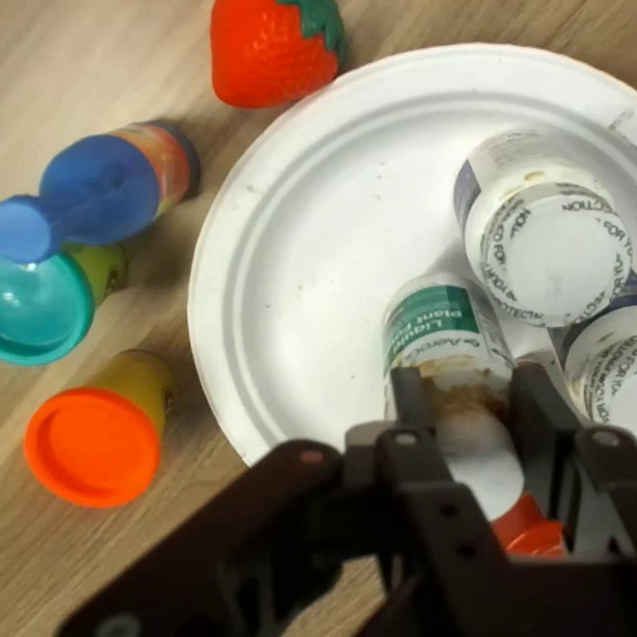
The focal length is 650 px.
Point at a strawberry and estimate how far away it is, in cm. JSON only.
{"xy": [271, 53], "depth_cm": 20.4}
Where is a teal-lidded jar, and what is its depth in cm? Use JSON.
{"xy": [19, 304], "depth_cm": 23.5}
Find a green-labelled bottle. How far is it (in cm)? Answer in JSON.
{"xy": [436, 311], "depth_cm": 20.2}
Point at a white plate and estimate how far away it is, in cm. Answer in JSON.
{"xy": [309, 283], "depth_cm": 27.6}
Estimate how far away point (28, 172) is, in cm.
26.7
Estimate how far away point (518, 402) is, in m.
0.165
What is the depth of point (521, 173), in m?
0.193
